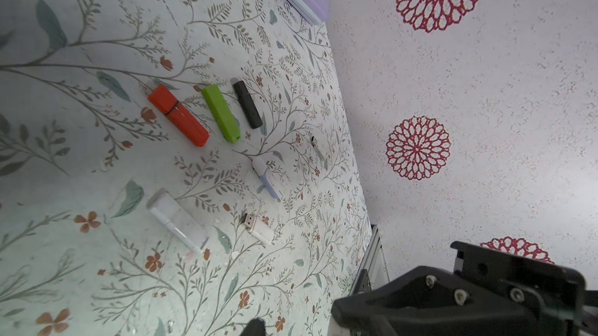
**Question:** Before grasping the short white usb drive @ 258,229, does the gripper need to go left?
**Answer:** Yep.

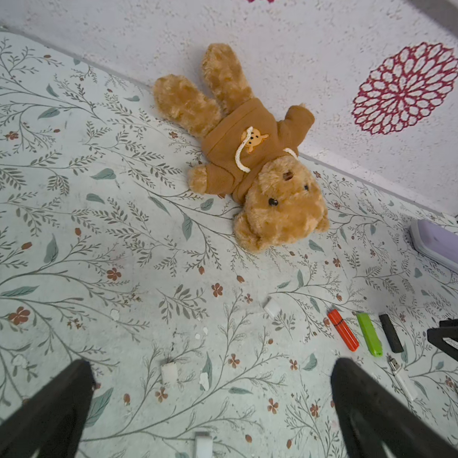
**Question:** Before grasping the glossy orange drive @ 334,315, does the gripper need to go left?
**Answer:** Nope.

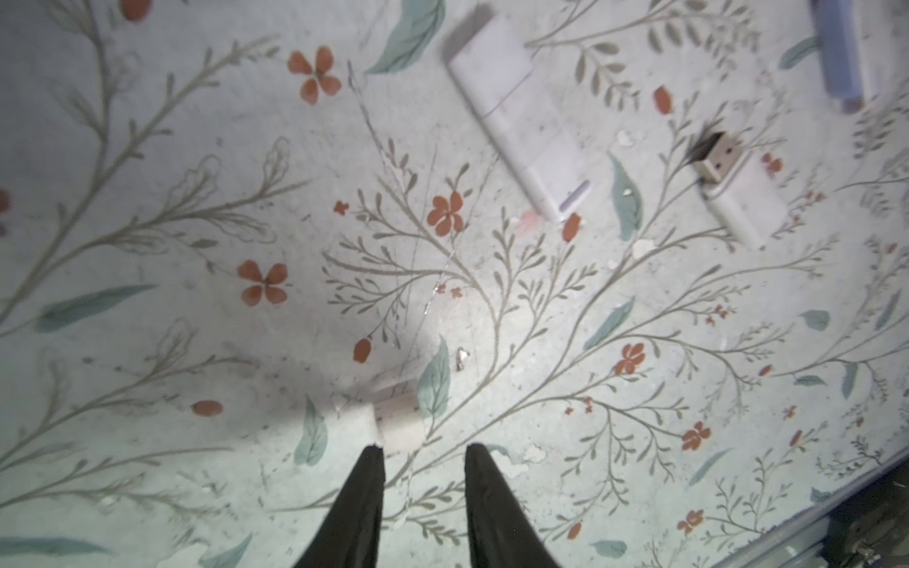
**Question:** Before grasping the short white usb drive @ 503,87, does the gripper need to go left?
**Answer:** Nope.

